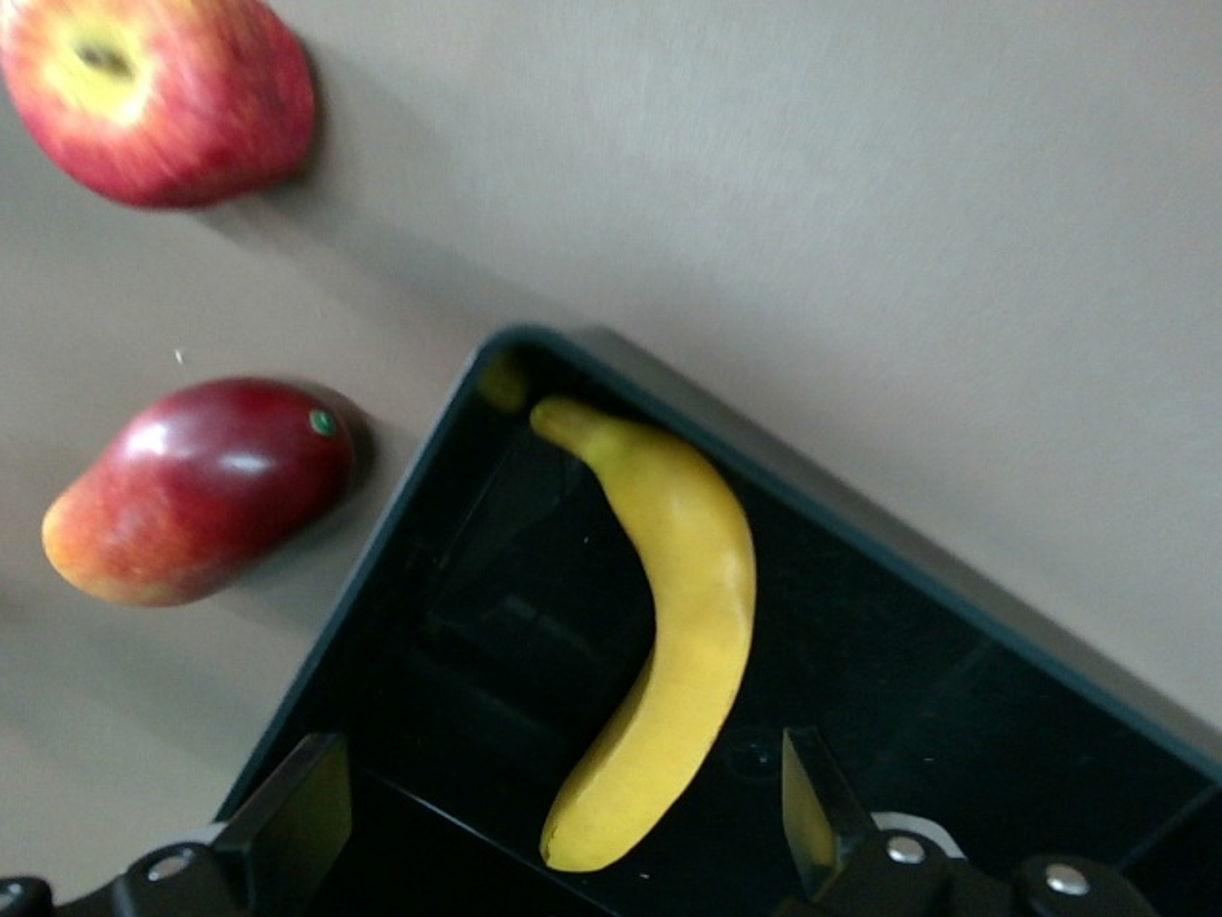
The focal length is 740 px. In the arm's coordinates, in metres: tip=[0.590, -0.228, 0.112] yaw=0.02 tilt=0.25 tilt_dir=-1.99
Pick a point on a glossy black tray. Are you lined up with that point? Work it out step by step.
Glossy black tray: pixel (955, 669)
Going straight down, the gripper lands at: (623, 535)
Offset right in the picture ≈ 0.125 m
Offset up in the picture ≈ -0.051 m
Picture right, in the arm's axes = (cos(yaw), sin(yaw)) = (cos(0.02), sin(0.02)) = (1.000, 0.020)
Picture up, in the arm's axes = (-sin(yaw), cos(yaw)) = (-0.020, 1.000)
Move = offset right × picture right + offset up × picture up = 0.125 × (1.000, 0.020) + (-0.051) × (-0.020, 1.000) = (0.126, -0.048) m
Target = tip + move = (0.590, -0.228) + (0.126, -0.048) = (0.716, -0.276) m
Length of the move = √(0.126² + (-0.048)²) = 0.135 m
Lined up (within 0.02 m)? 0.135 ≥ 0.02, so no
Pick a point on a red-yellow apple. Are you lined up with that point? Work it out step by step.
Red-yellow apple: pixel (163, 98)
Going straight down, the gripper lands at: (623, 535)
Offset right in the picture ≈ -0.118 m
Offset up in the picture ≈ 0.144 m
Picture right, in the arm's axes = (cos(yaw), sin(yaw)) = (cos(0.02), sin(0.02)) = (1.000, 0.020)
Picture up, in the arm's axes = (-sin(yaw), cos(yaw)) = (-0.020, 1.000)
Move = offset right × picture right + offset up × picture up = -0.118 × (1.000, 0.020) + 0.144 × (-0.020, 1.000) = (-0.121, 0.142) m
Target = tip + move = (0.590, -0.228) + (-0.121, 0.142) = (0.469, -0.086) m
Length of the move = √((-0.121)² + 0.142²) = 0.187 m
Lined up (within 0.02 m)? 0.187 ≥ 0.02, so no
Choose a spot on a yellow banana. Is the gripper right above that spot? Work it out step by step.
Yellow banana: pixel (669, 633)
Going straight down, the gripper lands at: (623, 535)
Offset right in the picture ≈ 0.019 m
Offset up in the picture ≈ -0.012 m
Picture right, in the arm's axes = (cos(yaw), sin(yaw)) = (cos(0.02), sin(0.02)) = (1.000, 0.020)
Picture up, in the arm's axes = (-sin(yaw), cos(yaw)) = (-0.020, 1.000)
Move = offset right × picture right + offset up × picture up = 0.019 × (1.000, 0.020) + (-0.012) × (-0.020, 1.000) = (0.019, -0.012) m
Target = tip + move = (0.590, -0.228) + (0.019, -0.012) = (0.609, -0.240) m
Length of the move = √(0.019² + (-0.012)²) = 0.022 m
Lined up (within 0.02 m)? 0.022 ≥ 0.02, so no
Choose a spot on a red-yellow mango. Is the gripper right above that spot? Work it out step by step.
Red-yellow mango: pixel (201, 488)
Going straight down, the gripper lands at: (623, 535)
Offset right in the picture ≈ -0.127 m
Offset up in the picture ≈ 0.035 m
Picture right, in the arm's axes = (cos(yaw), sin(yaw)) = (cos(0.02), sin(0.02)) = (1.000, 0.020)
Picture up, in the arm's axes = (-sin(yaw), cos(yaw)) = (-0.020, 1.000)
Move = offset right × picture right + offset up × picture up = -0.127 × (1.000, 0.020) + 0.035 × (-0.020, 1.000) = (-0.128, 0.032) m
Target = tip + move = (0.590, -0.228) + (-0.128, 0.032) = (0.462, -0.196) m
Length of the move = √((-0.128)² + 0.032²) = 0.132 m
Lined up (within 0.02 m)? 0.132 ≥ 0.02, so no
